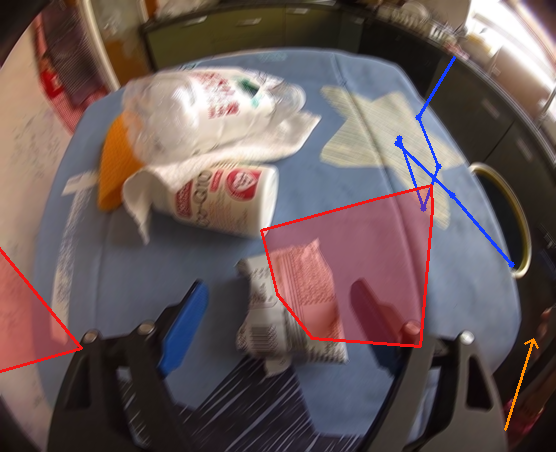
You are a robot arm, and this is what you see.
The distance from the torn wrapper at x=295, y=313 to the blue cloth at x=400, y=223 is 12 centimetres.
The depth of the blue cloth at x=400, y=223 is 16 centimetres.
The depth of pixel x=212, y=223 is 13 centimetres.
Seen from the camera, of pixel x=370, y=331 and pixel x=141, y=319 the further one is pixel x=141, y=319.
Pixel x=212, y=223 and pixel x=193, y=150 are 4 centimetres apart.
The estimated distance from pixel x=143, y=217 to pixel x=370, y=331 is 15 centimetres.
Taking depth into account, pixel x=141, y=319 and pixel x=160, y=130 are 13 centimetres apart.
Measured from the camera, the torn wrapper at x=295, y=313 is 10 centimetres away.
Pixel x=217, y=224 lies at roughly 13 centimetres from the camera.
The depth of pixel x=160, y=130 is 9 centimetres.
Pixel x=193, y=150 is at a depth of 11 centimetres.
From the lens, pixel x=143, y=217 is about 13 centimetres away.
